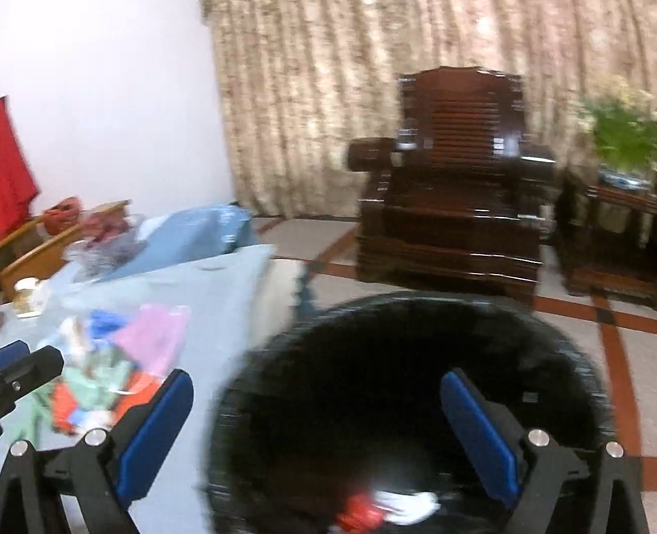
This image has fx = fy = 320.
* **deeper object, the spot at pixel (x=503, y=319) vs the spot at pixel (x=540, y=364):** the spot at pixel (x=503, y=319)
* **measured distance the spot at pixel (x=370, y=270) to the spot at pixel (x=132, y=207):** 159.9 cm
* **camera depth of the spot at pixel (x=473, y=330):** 30.9 cm
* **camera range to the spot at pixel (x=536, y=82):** 121.5 cm
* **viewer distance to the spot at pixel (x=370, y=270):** 139.1 cm
